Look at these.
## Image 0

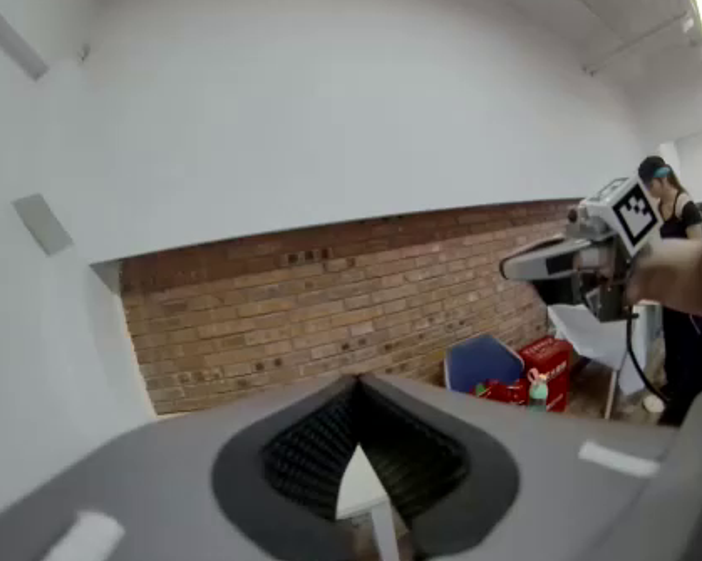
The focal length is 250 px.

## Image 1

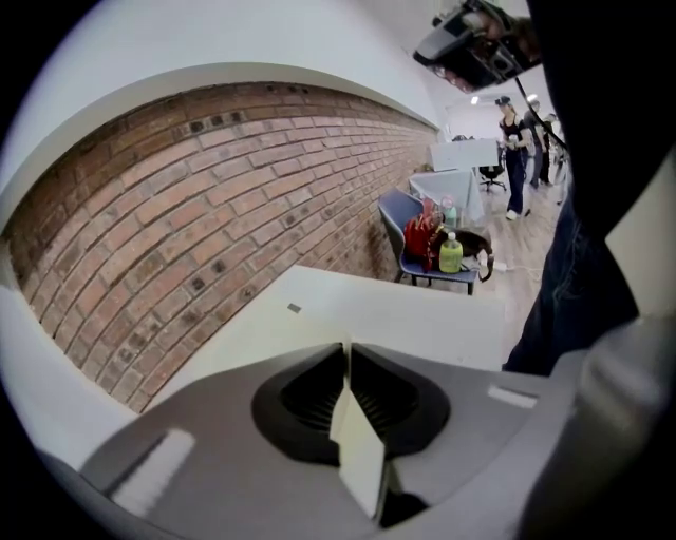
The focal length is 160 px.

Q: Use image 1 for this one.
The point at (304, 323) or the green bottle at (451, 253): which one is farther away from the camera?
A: green bottle at (451, 253)
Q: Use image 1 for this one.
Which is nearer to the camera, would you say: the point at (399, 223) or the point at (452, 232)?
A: point at (452, 232)
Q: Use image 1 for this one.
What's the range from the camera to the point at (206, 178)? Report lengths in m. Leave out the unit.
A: 0.334
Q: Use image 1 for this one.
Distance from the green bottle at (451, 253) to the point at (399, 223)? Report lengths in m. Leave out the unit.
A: 0.314
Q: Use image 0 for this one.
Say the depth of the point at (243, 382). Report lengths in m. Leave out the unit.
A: 0.973
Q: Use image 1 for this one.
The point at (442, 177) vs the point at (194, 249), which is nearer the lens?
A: point at (194, 249)
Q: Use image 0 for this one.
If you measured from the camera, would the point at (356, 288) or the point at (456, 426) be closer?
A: point at (456, 426)
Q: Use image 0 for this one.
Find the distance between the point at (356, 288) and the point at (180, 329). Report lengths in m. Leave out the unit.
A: 0.744
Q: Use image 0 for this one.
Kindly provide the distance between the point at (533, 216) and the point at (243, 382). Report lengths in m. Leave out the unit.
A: 1.878
